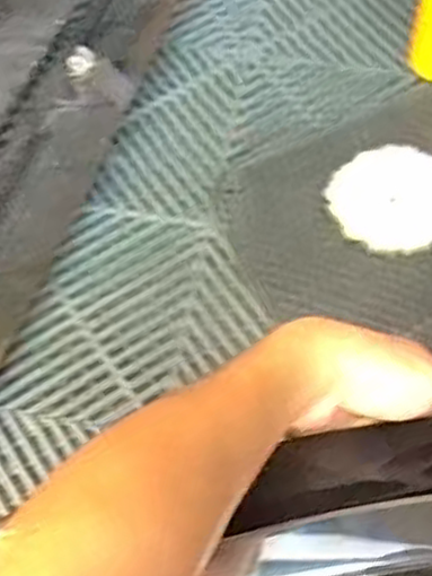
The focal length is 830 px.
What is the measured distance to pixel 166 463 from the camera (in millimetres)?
319

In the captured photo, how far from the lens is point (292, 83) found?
2.610 ft

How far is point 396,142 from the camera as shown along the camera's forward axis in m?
0.74

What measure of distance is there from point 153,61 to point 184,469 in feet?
1.83

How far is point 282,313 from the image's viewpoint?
2.209 ft

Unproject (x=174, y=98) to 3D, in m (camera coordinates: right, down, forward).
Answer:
(-0.038, -0.170, 0.790)

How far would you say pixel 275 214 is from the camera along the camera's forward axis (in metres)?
0.71

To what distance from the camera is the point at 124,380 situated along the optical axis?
656 millimetres

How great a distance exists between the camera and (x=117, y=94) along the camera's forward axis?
2.436 feet

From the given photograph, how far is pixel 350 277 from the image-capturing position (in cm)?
67.0

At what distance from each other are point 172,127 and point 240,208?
0.369 ft

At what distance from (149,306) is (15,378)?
123 mm

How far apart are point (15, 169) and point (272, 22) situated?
0.29 meters

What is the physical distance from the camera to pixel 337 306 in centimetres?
66.7

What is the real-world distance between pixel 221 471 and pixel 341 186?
0.41 m

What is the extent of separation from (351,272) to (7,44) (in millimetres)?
372

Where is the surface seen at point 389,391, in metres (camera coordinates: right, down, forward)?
(0.092, 0.055, 0.433)

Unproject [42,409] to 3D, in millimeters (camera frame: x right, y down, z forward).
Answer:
(-136, 96, 644)
